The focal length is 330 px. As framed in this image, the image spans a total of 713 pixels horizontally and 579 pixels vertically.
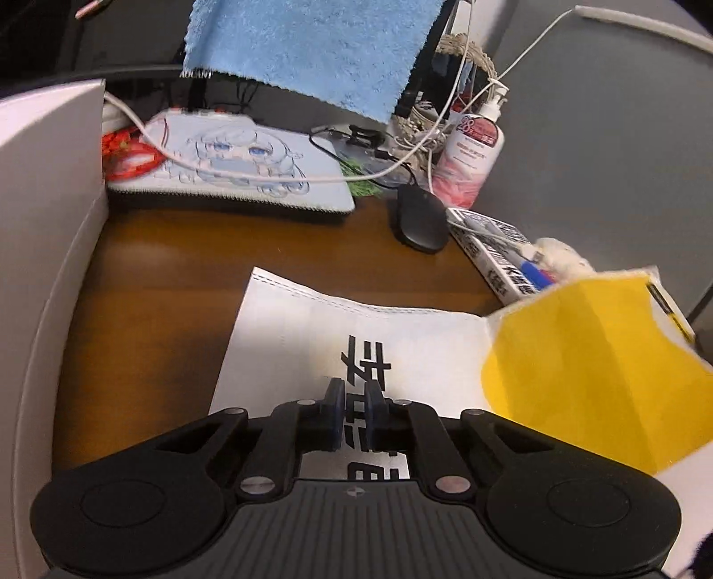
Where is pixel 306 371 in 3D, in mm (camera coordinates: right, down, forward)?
(-27, 32, 173)

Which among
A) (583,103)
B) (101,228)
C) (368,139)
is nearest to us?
(101,228)

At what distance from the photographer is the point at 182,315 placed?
0.173m

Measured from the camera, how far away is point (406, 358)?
201mm

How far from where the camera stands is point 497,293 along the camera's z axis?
0.303m

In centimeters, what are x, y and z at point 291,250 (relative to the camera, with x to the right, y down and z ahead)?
(-5.1, -4.6, 25.0)

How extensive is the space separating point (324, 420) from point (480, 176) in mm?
408

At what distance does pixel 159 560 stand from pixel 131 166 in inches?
11.06

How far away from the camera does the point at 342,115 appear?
425mm

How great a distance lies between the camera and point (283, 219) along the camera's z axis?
0.277m

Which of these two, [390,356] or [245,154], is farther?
[245,154]

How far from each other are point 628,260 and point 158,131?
0.535 m

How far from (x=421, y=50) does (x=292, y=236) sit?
34.2 centimetres

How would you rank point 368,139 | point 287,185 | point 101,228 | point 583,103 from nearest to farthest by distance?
point 101,228 → point 287,185 → point 583,103 → point 368,139

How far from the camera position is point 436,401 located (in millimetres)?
182

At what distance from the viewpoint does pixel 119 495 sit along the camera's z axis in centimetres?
4.7

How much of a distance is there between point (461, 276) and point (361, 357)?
0.548 feet

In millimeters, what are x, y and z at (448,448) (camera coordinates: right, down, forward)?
(22, 34, 74)

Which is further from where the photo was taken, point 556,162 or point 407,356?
point 556,162

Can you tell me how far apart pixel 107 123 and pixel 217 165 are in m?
0.223

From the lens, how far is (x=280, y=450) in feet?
0.240

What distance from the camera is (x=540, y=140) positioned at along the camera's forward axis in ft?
1.225
